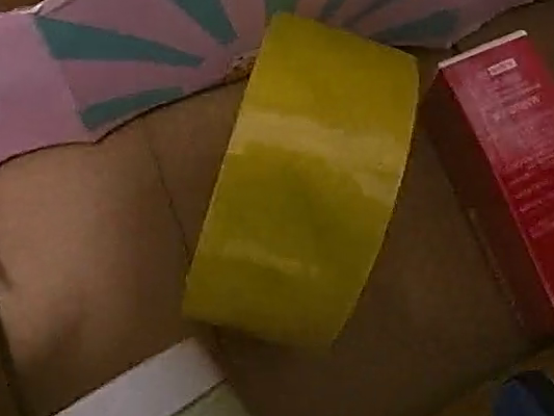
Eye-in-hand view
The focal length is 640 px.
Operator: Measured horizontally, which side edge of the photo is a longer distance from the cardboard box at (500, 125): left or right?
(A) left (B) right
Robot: A
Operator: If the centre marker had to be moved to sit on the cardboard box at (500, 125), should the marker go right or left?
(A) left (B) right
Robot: B
